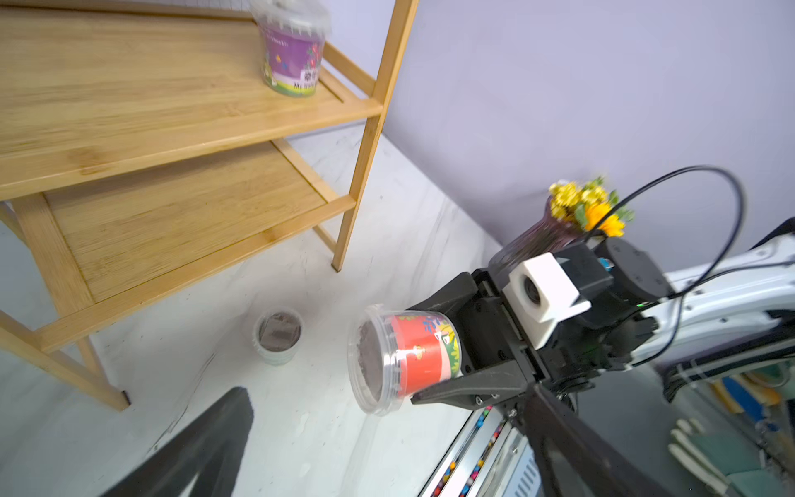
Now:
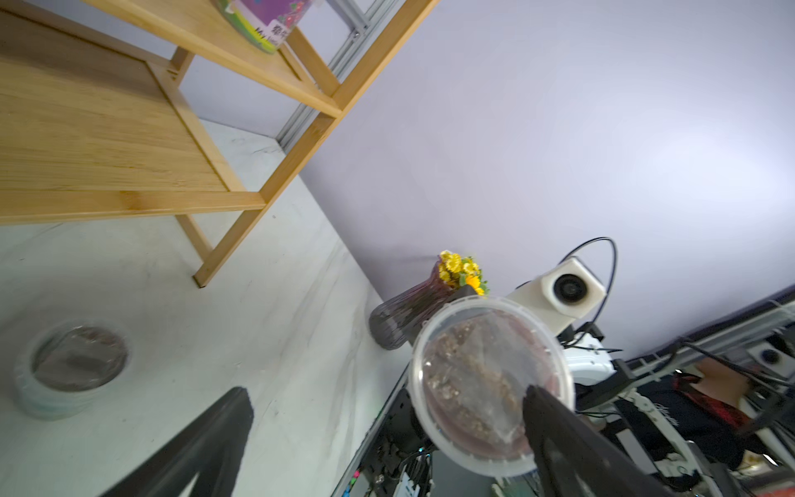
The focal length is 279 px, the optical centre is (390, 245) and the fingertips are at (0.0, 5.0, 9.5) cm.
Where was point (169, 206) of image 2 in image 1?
[291, 230]
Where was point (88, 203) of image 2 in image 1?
[249, 245]
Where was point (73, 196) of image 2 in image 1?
[242, 244]
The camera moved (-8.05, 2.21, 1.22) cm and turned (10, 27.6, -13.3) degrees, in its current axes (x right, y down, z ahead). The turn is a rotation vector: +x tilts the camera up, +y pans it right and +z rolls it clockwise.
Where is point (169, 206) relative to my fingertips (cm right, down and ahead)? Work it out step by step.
Match in image 1: (291, 230)
Lens distortion: small
With the camera's turn undone = (291, 230) rotated by (-10, -27.6, 13.3) degrees = (94, 232)
Disparity in x = 94 − 169 = -75 px
Pixels from centre = 94 − 390 = -296 px
Depth = (focal length × move right − pixels from centre × move ahead) / disparity = (279 × (-8.05) − (-296) × 1.22) / (-75) = (-2245.95 − (-361.12)) / (-75) = -1884.83 / (-75) = 25.1 cm
Right of the camera ≈ -19.9 cm
Down from the camera ≈ -3.3 cm
Offset = (right, down, depth) − fingertips = (-19.9, -3.3, 25.1) − (0.0, 5.0, 9.5) = (-19.9, -8.3, 15.6) cm
Between the fingers? no
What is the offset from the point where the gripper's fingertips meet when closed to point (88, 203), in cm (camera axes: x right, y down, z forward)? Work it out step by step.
Match in image 1: (249, 245)
Lens distortion: small
With the camera's turn undone = (249, 245) rotated by (-10, -27.6, 13.3) degrees = (0, 236)
Disparity in x = 0 − 88 = -88 px
Pixels from centre = 0 − 390 = -390 px
Depth = (focal length × move right − pixels from centre × move ahead) / disparity = (279 × (-8.05) − (-390) × 1.22) / (-88) = (-2245.95 − (-475.8)) / (-88) = -1770.15 / (-88) = 20.1 cm
Right of the camera ≈ -21.8 cm
Down from the camera ≈ -2.8 cm
Offset = (right, down, depth) − fingertips = (-21.8, -2.8, 20.1) − (0.0, 5.0, 9.5) = (-21.8, -7.8, 10.6) cm
Between the fingers? no
